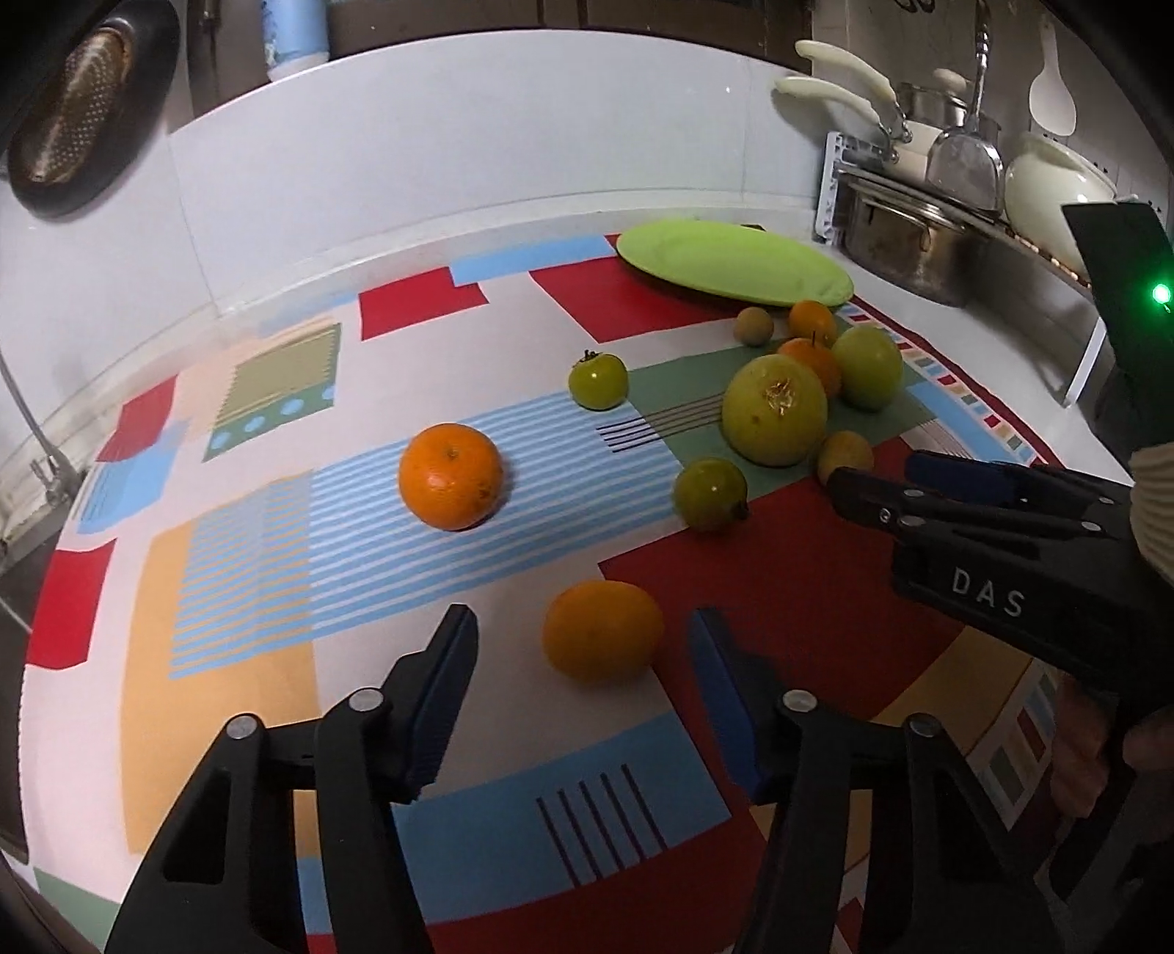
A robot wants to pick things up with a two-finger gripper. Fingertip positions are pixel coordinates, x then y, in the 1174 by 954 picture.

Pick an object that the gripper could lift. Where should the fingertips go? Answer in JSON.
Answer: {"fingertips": [[384, 522], [530, 471]]}

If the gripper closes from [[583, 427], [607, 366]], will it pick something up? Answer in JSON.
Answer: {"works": true}

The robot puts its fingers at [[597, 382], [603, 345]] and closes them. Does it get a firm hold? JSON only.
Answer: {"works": false, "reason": "finger_hits_object"}

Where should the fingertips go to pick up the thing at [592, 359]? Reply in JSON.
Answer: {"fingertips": [[549, 388], [647, 386]]}

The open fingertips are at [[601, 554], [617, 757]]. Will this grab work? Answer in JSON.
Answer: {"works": true}

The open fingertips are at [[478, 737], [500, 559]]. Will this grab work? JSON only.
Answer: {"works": false, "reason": "misses"}

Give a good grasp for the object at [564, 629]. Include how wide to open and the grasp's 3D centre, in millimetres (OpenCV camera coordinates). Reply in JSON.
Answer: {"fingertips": [[523, 690], [668, 600]], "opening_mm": 56, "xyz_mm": [6, 46, 136]}

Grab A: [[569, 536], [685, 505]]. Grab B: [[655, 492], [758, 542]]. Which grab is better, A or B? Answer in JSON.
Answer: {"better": "B", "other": "finger_hits_object"}

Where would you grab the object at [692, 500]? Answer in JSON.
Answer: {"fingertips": [[645, 495], [768, 528]]}

